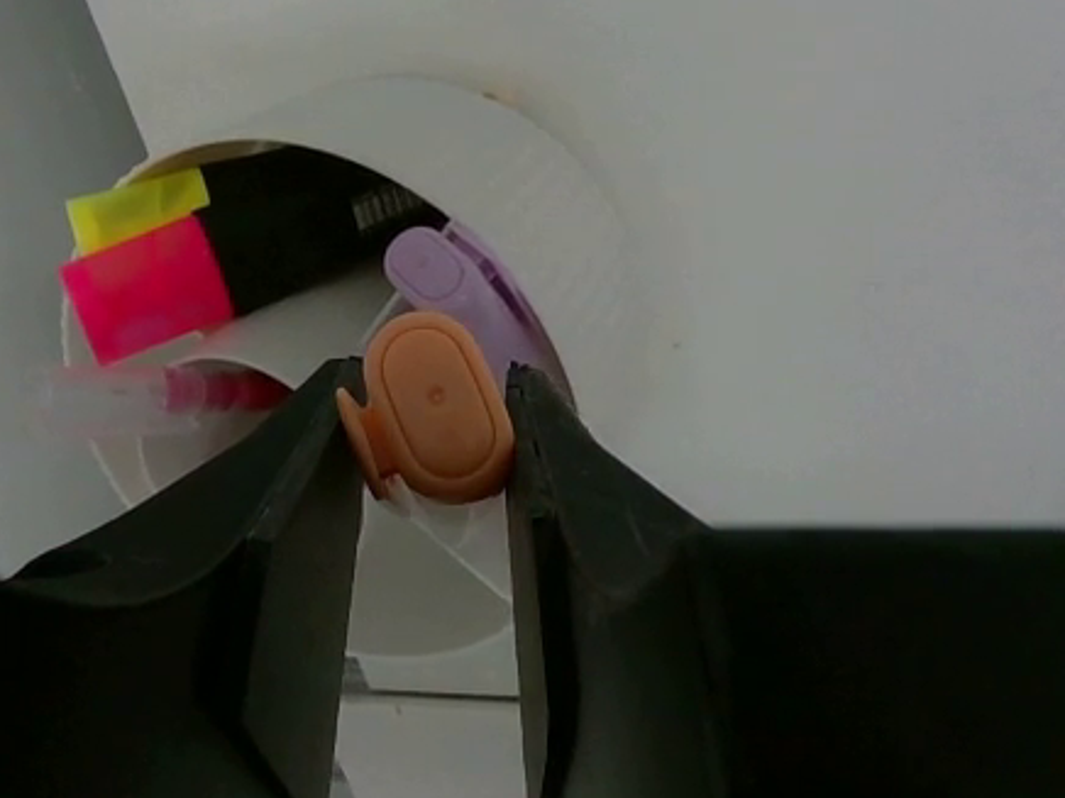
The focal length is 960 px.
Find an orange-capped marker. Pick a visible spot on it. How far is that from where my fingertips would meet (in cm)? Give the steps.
Where the fingertips would meet: at (429, 386), depth: about 14.9 cm
Orange-capped marker: at (436, 413), depth: about 12.4 cm
Ahead = object depth - fingertip depth = 12.4 - 14.9 = -2.5 cm
Right of the fingertips: about 0.2 cm
Down from the fingertips: about 0.1 cm
Total distance = sqrt(ahead^2 + right^2 + down^2) = sqrt((-2.5)^2 + 0.2^2 + 0.1^2) = 2.5 cm
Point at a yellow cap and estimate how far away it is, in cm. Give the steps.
Location: (138, 206)
Edge pixels: (71, 230), (205, 185)
Size in the image = sqrt((205 - 71)^2 + (230 - 185)^2) = 141 px
Real size: about 3.2 cm
Distance from the camera = focal length * real size / size in the image = 960 * 3.2 / 141 = 21.8 cm
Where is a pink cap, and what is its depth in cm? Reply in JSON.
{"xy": [147, 289], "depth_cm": 21.2}
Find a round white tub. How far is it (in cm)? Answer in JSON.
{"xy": [526, 181], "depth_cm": 23.9}
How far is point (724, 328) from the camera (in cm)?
28.7
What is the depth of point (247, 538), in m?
0.081
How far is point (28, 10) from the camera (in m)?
0.393
